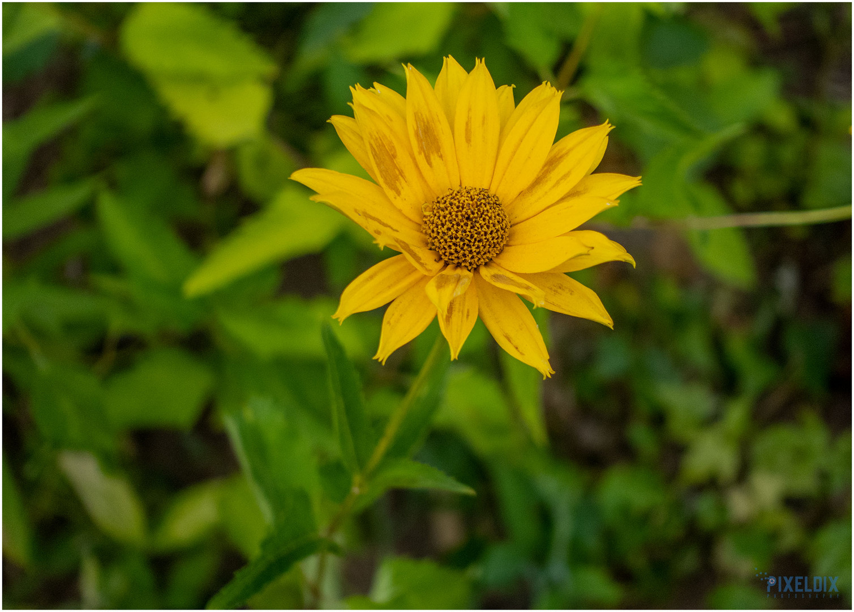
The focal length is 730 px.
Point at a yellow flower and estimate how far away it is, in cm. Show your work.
Pixel: (471, 208)
Endpoints: (351, 90), (612, 326)
Apparent size = sqrt((612 - 351)**2 + (326 - 90)**2) = 352 px
Real size ~ 6.7 cm
Distance from the camera = focal length * real size / apparent size = 730 * 6.7 / 352 = 13.9 cm
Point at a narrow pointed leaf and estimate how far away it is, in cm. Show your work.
Pixel: (347, 406)
Endpoints: (327, 324), (360, 469)
Apparent size = sqrt((360 - 327)**2 + (469 - 324)**2) = 149 px
Real size ~ 3.1 cm
Distance from the camera = focal length * real size / apparent size = 730 * 3.1 / 149 = 15.2 cm
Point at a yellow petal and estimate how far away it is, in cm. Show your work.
Pixel: (392, 154)
Endpoints: (363, 90), (419, 221)
Apparent size = sqrt((419 - 363)**2 + (221 - 90)**2) = 142 px
Real size ~ 2.7 cm
Distance from the camera = focal length * real size / apparent size = 730 * 2.7 / 142 = 13.9 cm
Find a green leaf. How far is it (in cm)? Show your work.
Pixel: (267, 241)
Endpoints: (184, 285), (329, 208)
Apparent size = sqrt((329 - 184)**2 + (285 - 208)**2) = 164 px
Real size ~ 5.2 cm
Distance from the camera = focal length * real size / apparent size = 730 * 5.2 / 164 = 23.1 cm
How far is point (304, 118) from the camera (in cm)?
31.7
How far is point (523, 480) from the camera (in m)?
0.304
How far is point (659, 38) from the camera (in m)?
0.282
